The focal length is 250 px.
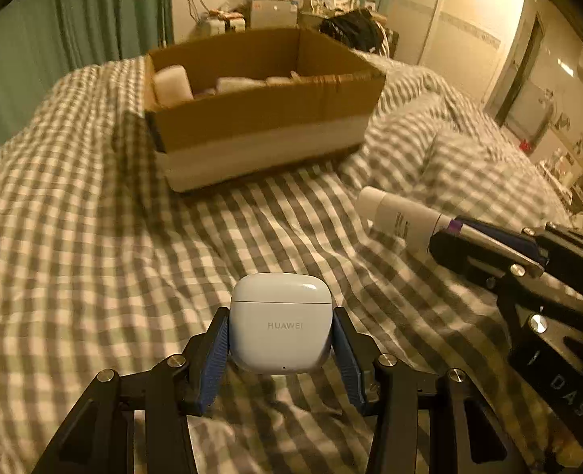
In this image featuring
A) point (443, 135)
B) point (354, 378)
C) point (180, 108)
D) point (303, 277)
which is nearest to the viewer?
point (354, 378)

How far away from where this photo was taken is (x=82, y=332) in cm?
9.9

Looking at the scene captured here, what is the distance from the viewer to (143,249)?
177 mm

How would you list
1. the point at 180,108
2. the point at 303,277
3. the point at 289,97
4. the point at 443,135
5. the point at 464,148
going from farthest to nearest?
the point at 443,135 > the point at 464,148 > the point at 289,97 > the point at 180,108 > the point at 303,277

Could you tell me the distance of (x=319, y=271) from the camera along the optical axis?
0.643 feet

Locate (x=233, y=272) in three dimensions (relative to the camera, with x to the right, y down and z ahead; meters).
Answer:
(-0.047, 0.028, 0.195)

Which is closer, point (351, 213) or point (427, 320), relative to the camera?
point (427, 320)

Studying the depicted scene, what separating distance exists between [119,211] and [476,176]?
0.319m

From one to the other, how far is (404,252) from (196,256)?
16.9cm

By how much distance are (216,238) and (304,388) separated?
140 mm

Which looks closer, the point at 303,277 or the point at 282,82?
the point at 303,277

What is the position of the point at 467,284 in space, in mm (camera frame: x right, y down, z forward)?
(121, 30, 135)

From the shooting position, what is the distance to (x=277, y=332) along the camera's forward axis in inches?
4.00

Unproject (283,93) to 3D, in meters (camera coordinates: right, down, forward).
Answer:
(-0.005, -0.109, 0.166)

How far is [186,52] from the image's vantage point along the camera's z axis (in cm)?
23.0

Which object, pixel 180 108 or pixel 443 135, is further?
pixel 443 135

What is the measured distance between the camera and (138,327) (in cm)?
12.9

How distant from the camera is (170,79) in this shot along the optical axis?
0.182m

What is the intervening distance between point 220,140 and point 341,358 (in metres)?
0.172

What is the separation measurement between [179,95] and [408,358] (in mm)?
295

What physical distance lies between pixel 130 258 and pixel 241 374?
121 mm

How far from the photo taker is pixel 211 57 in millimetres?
253

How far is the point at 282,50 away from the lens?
0.944 feet
